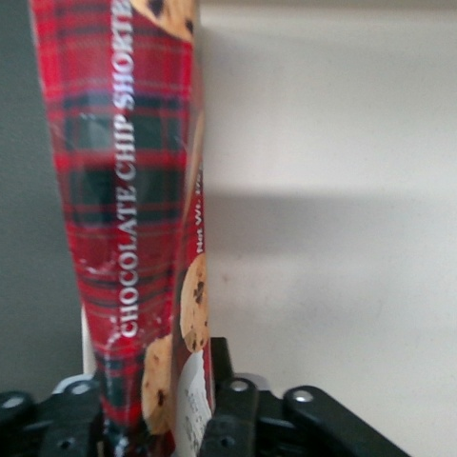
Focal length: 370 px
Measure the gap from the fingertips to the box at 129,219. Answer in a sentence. The box at 129,219 sits 10.8 centimeters from the gripper's fingertips.
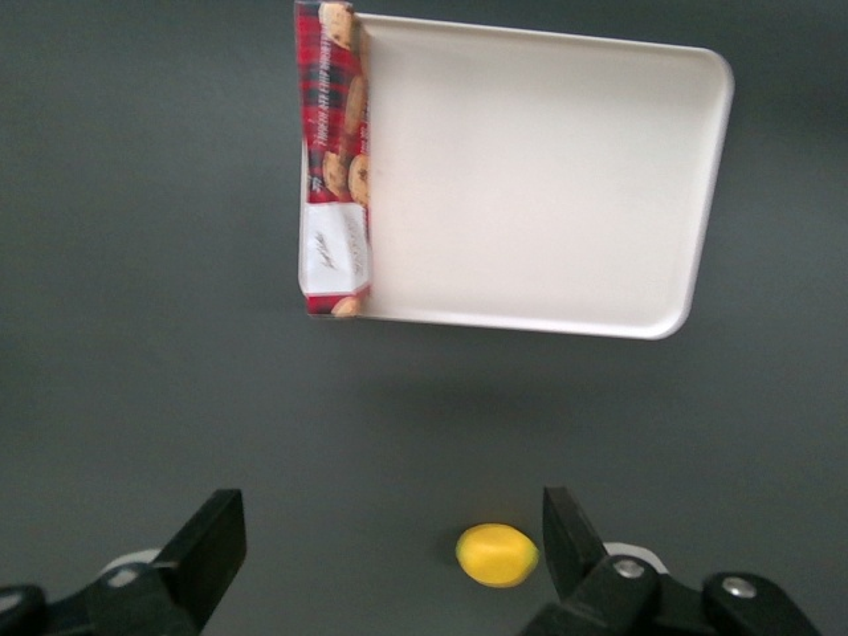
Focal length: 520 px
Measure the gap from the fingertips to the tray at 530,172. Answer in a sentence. The tray at 530,172 sits 38.4 centimeters from the gripper's fingertips.
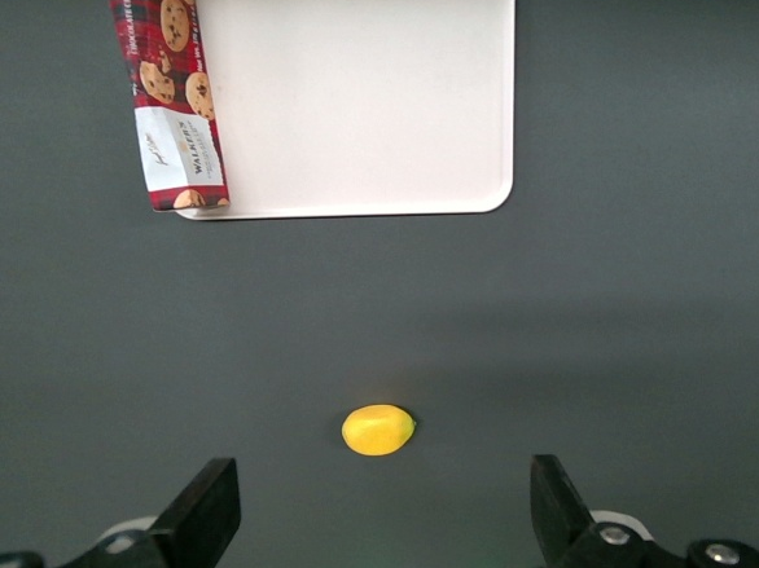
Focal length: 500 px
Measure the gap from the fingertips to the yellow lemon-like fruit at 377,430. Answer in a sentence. The yellow lemon-like fruit at 377,430 sits 42.5 centimeters from the gripper's fingertips.
